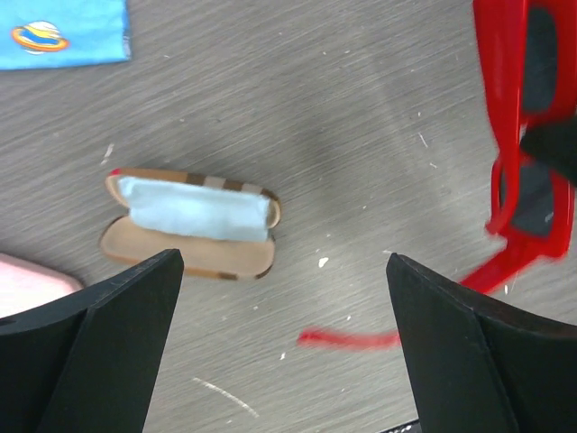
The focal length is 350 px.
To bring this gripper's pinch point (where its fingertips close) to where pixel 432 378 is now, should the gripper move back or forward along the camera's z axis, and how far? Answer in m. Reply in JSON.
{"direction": "back", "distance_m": 0.046}

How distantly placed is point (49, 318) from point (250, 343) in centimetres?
30.7

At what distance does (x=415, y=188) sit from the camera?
0.344 m

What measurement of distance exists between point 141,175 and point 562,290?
0.415 meters

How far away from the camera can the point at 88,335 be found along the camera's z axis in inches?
3.14

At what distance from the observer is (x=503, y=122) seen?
166mm

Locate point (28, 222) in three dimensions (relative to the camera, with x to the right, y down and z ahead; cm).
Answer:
(-26.9, 0.4, 36.0)

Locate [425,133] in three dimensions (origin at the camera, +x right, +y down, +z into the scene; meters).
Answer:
(0.132, -0.081, 0.339)

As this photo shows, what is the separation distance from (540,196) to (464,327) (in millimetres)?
133

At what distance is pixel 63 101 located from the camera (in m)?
0.348

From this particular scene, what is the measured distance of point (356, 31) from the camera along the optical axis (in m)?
0.333

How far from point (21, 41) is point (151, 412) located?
396 millimetres

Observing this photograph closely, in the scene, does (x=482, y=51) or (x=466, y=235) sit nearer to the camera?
(x=482, y=51)

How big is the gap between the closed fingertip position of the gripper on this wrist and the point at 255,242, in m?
0.194

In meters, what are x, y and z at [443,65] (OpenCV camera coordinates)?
(0.147, -0.145, 0.333)

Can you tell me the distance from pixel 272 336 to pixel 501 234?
237mm

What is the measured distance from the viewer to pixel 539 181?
0.174m

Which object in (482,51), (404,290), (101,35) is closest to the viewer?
(404,290)

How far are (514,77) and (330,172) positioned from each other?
0.204 metres

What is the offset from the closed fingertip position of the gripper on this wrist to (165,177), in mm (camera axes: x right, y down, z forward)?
(-103, -52, 149)

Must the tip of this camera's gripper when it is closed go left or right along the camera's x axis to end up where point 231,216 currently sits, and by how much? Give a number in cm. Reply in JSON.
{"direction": "left", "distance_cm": 5.1}

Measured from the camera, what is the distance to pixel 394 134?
0.340m

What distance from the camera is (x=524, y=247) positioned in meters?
0.200

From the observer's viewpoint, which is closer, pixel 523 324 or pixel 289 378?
pixel 523 324

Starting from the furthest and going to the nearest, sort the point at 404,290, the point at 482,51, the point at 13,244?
the point at 13,244
the point at 482,51
the point at 404,290

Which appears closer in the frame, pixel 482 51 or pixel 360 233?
pixel 482 51

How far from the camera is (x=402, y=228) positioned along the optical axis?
348 mm
